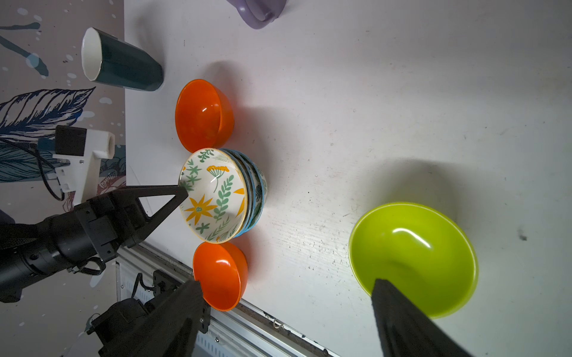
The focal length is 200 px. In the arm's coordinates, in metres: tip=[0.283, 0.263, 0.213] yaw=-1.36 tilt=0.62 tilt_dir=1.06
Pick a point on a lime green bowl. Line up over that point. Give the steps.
Lime green bowl: at (411, 257)
Where the gripper would land: (356, 207)
Gap right in the picture ≈ 0.065 m
Gap up in the picture ≈ -0.047 m
Picture right, in the arm's axes = (cos(yaw), sin(yaw)) = (cos(-1.36), sin(-1.36)) = (0.209, -0.978)
Picture up, in the arm's axes = (-sin(yaw), cos(yaw)) = (0.978, 0.209)
Move = gap right · picture right + gap up · picture up = 0.065 · (0.209, -0.978) + (-0.047) · (0.978, 0.209) = (-0.032, -0.073) m
Goal = tip + move = (0.283, 0.263) + (-0.032, -0.073) = (0.251, 0.190) m
Length of the move = √((-0.032)² + (-0.073)²) = 0.080 m
Lined up before the move (within 0.02 m)? 0.080 ≥ 0.02, so no
